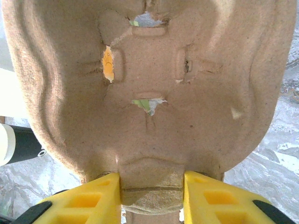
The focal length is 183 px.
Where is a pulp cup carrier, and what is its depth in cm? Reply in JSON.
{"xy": [154, 84], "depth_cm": 10.8}
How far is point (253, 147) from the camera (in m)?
0.084
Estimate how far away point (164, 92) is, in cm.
10.9
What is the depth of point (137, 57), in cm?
10.2
